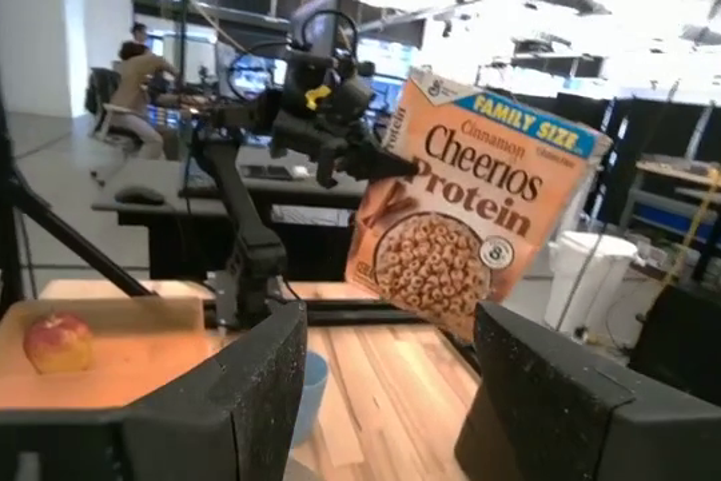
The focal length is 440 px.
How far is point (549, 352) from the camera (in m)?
0.08
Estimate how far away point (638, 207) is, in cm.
407.5
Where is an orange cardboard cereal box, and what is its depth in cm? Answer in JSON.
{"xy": [454, 225], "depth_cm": 54.2}
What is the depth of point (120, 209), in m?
1.04
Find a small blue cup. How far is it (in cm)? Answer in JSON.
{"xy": [318, 373], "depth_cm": 53.7}
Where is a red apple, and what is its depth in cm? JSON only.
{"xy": [59, 338], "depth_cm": 53.6}
